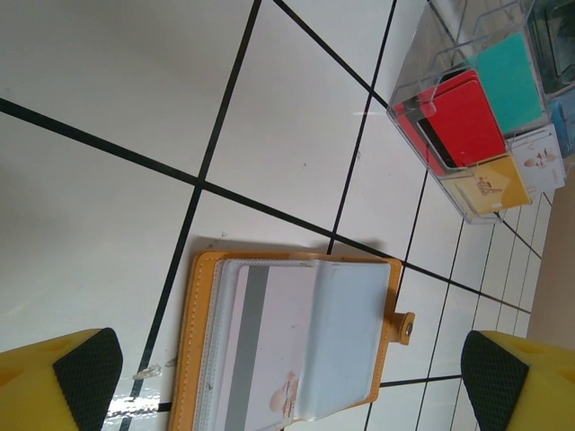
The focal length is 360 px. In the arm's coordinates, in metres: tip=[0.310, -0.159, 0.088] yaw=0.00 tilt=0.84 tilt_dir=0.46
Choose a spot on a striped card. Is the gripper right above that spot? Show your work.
Striped card: pixel (261, 351)
Going straight down, the gripper lands at: (158, 282)
Gap right in the picture ≈ 0.047 m
Gap up in the picture ≈ -0.044 m
Picture right, in the arm's axes = (cos(yaw), sin(yaw)) = (cos(0.00), sin(0.00)) = (1.000, 0.000)
Picture up, in the arm's axes = (-sin(yaw), cos(yaw)) = (0.000, 1.000)
Move = gap right × picture right + gap up × picture up = 0.047 × (1.000, 0.000) + (-0.044) × (0.000, 1.000) = (0.047, -0.044) m
Goal = tip + move = (0.310, -0.159) + (0.047, -0.044) = (0.357, -0.203) m
Distance to move = √(0.047² + (-0.044)²) = 0.064 m
Lined up (within 0.02 m)? 0.064 ≥ 0.02, so no
